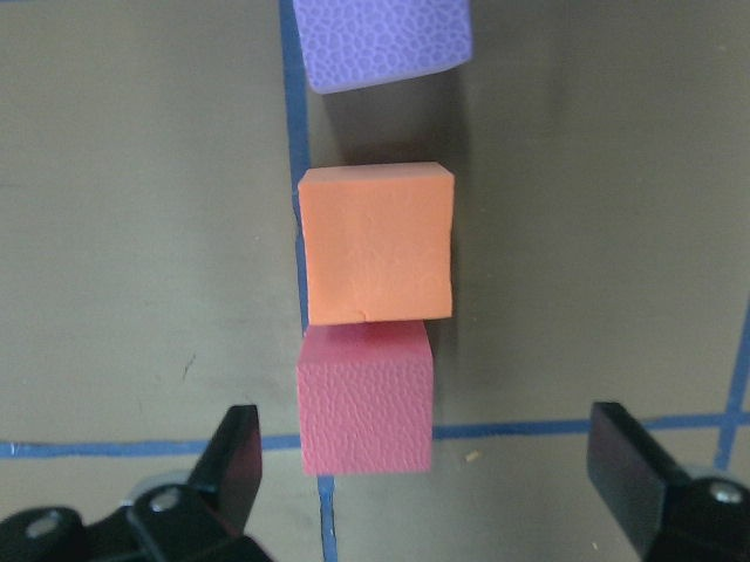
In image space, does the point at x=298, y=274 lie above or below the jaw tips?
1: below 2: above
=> 2
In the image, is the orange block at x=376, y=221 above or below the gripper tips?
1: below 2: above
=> 2
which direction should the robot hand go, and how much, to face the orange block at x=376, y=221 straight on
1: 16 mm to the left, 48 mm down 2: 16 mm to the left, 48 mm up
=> 2
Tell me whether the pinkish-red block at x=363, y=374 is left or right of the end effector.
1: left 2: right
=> 1
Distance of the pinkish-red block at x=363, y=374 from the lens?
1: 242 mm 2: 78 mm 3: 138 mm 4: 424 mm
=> 1
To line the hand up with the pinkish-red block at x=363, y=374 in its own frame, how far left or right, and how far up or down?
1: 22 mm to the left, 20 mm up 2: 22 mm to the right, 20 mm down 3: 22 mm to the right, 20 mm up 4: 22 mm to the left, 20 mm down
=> 4
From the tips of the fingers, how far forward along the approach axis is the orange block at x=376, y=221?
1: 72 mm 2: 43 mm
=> 1
